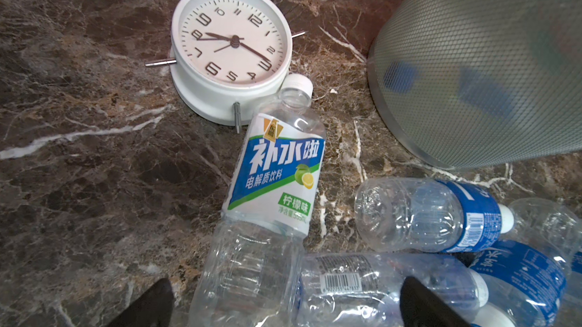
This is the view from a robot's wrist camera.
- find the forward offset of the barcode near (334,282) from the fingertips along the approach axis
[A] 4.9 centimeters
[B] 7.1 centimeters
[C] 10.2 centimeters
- A
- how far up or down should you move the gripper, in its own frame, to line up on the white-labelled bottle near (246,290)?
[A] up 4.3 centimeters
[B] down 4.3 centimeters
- B
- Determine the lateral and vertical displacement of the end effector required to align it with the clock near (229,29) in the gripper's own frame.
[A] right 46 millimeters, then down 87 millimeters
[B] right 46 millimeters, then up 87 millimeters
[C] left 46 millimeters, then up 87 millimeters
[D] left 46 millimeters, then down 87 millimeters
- C
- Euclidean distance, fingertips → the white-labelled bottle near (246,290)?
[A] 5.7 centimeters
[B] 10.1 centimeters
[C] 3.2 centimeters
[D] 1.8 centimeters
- A
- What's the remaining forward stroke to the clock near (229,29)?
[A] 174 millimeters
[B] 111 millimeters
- A
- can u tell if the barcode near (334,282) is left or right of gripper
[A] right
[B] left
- A
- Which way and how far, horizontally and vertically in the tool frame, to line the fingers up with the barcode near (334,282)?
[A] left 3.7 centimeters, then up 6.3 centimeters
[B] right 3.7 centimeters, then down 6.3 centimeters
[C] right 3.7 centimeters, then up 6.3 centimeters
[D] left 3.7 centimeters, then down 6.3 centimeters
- B
